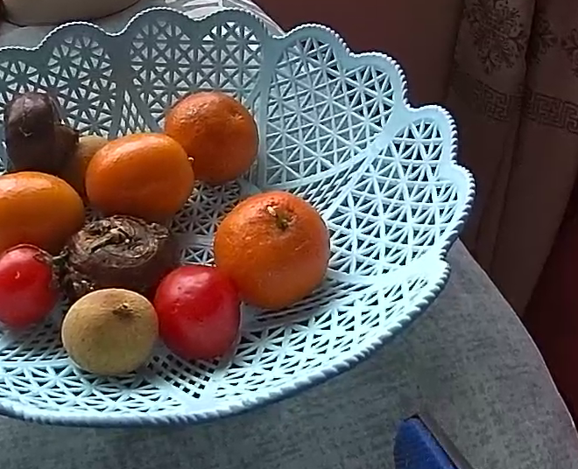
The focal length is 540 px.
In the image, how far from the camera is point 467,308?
19.3 cm

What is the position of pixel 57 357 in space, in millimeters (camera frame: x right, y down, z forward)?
(-74, 40, 158)

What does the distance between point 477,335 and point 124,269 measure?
125 millimetres

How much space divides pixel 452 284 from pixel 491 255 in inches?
34.12

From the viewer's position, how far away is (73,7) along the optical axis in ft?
1.236

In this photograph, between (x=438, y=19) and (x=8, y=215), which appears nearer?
(x=8, y=215)

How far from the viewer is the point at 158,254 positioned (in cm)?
17.5

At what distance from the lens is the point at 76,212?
184 mm

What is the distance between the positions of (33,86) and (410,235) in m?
0.183

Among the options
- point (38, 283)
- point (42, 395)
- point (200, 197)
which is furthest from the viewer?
point (200, 197)

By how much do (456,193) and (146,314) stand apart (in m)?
0.101

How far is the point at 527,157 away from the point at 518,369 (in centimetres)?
78.6

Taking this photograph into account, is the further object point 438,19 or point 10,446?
point 438,19

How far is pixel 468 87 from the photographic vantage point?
86.2 centimetres

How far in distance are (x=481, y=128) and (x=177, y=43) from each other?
2.409 ft

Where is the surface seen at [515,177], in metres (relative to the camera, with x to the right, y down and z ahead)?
(0.409, -0.105, 0.903)

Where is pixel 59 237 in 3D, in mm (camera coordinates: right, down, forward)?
(-81, 0, 179)

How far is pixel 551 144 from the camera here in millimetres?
828

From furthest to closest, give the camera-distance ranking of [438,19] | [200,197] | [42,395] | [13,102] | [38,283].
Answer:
[438,19] → [200,197] → [13,102] → [38,283] → [42,395]

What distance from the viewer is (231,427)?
151 millimetres

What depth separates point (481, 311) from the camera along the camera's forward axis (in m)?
0.193

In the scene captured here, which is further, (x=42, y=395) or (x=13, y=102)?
(x=13, y=102)

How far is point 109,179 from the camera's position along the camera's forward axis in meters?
0.190
